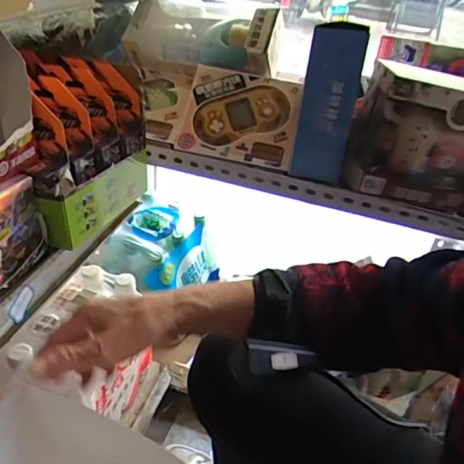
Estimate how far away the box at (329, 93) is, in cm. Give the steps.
Edges: (343, 21), (314, 180)
True size ≈ 21.0 cm
Apparent size = √((343 - 314)² + (180 - 21)²) = 162 px
Focal length ≈ 470 px
Depth = focal length × true size / apparent size = 470 × 21.0 / 162 = 60.9 cm
